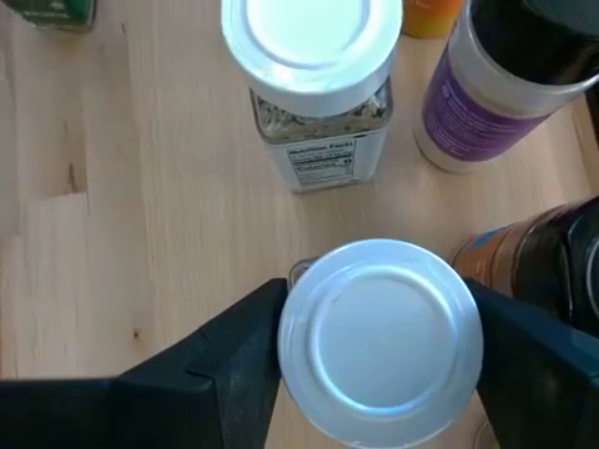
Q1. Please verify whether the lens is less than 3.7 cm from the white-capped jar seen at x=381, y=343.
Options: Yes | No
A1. No

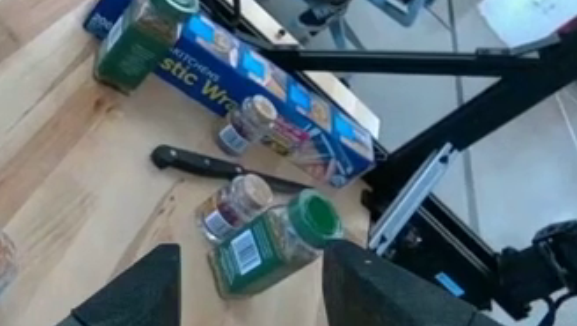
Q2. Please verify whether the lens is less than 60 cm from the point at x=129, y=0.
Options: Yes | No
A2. Yes

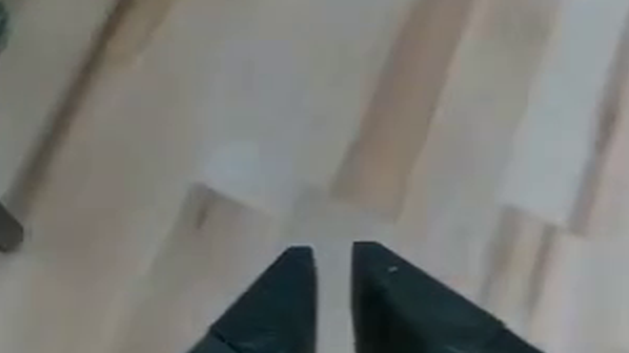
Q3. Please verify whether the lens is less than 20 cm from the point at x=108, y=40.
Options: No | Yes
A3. No

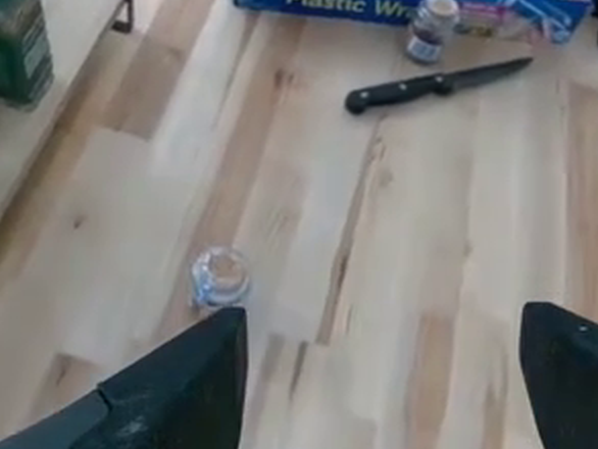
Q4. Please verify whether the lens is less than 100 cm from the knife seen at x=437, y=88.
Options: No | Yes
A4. Yes

